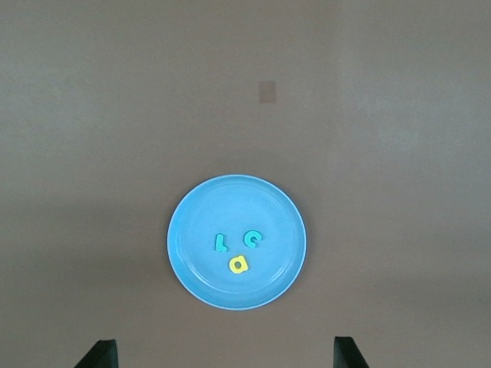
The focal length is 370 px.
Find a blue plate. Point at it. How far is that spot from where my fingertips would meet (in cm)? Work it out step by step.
Where the fingertips would meet: pixel (228, 347), depth ≈ 16.4 cm
Blue plate: pixel (236, 242), depth ≈ 54.2 cm
Ahead = object depth - fingertip depth = 54.2 - 16.4 = 37.8 cm
Right of the fingertips ≈ -1.1 cm
Down from the fingertips ≈ -1.3 cm
Total distance = √(ahead² + right² + down²) = √(37.8² + (-1.1)² + (-1.3)²) = 37.8 cm
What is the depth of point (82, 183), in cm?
52.9
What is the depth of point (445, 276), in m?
0.559
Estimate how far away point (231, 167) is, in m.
0.530
